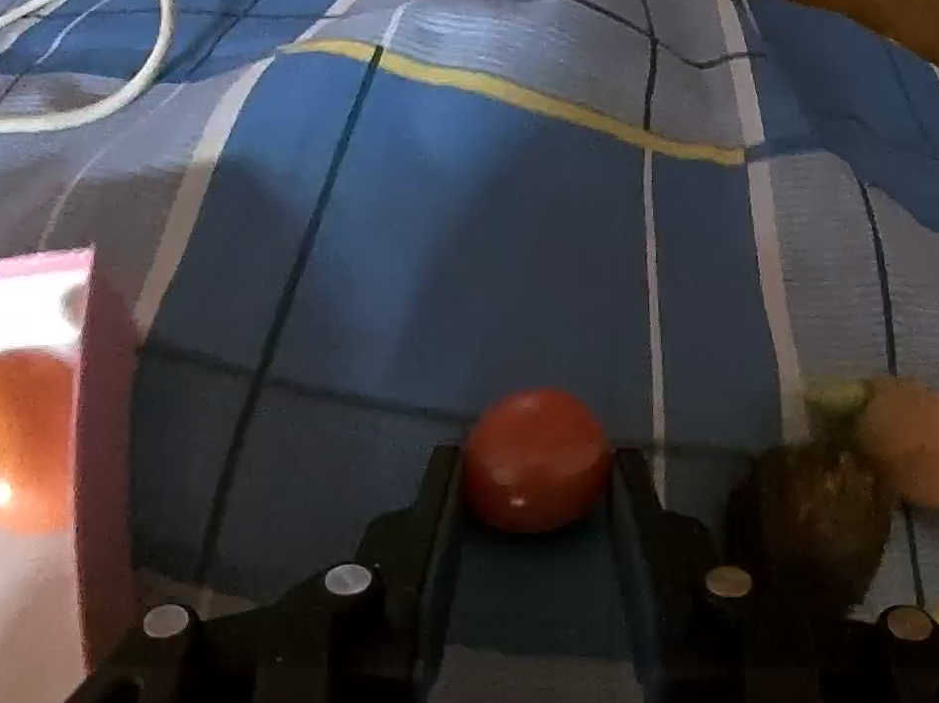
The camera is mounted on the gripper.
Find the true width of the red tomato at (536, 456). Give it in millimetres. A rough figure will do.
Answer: approximately 28 millimeters
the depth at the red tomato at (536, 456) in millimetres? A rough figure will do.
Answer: approximately 110 millimeters
